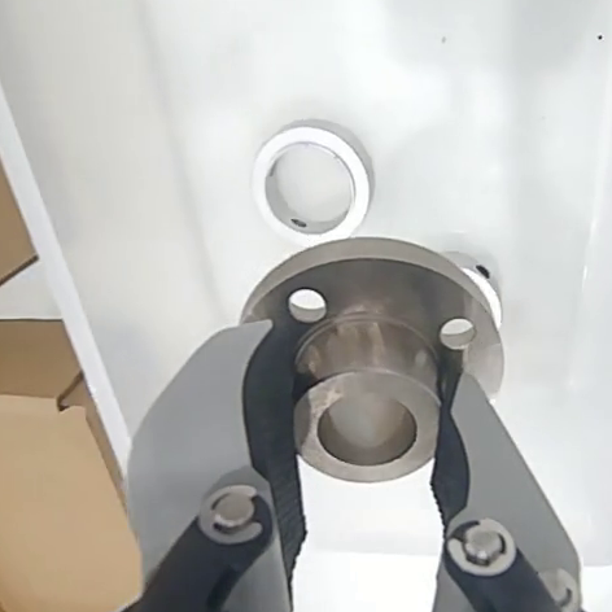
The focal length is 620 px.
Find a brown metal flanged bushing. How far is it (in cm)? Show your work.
Location: (379, 311)
Endpoints: (296, 386), (487, 307)
Size in the image = sqrt((487 - 296)**2 + (386 - 307)**2) = 207 px
True size ~ 4.0 cm
Distance = focal length * true size / size in the image = 620 * 4.0 / 207 = 12.0 cm
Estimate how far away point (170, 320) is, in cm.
31.3
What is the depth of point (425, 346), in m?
0.122
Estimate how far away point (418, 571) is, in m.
0.389
